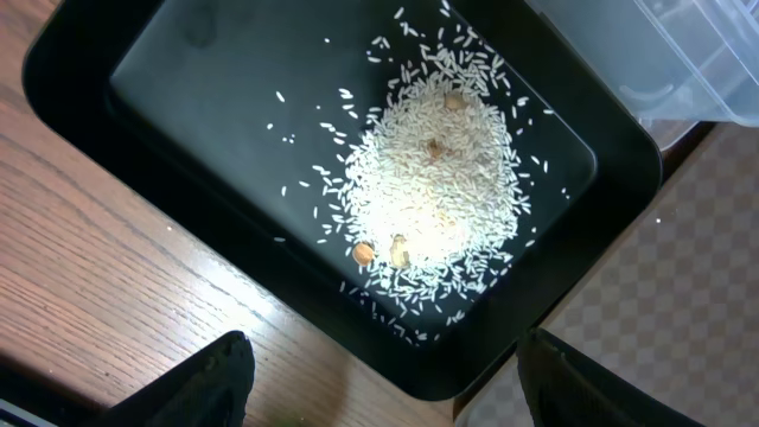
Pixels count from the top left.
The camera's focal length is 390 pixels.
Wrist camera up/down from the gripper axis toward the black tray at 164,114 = Up
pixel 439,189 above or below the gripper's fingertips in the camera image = Above
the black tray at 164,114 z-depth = 21.4 centimetres
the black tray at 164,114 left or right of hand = Left
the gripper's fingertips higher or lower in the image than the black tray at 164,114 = Lower
